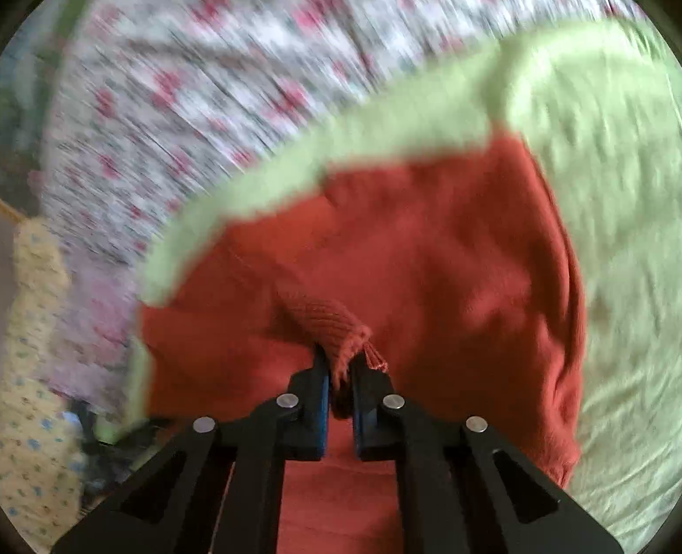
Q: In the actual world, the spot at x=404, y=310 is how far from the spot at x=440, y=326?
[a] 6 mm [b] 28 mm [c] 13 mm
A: [b] 28 mm
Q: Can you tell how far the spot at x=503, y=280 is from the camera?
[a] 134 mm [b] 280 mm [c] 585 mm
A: [a] 134 mm
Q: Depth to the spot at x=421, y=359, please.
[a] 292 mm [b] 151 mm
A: [b] 151 mm
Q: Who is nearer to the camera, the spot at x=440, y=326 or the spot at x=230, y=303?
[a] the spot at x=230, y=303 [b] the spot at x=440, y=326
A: [b] the spot at x=440, y=326
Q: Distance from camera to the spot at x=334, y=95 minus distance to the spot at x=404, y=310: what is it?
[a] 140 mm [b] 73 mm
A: [b] 73 mm
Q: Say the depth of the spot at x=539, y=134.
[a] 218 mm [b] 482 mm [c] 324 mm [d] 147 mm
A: [d] 147 mm
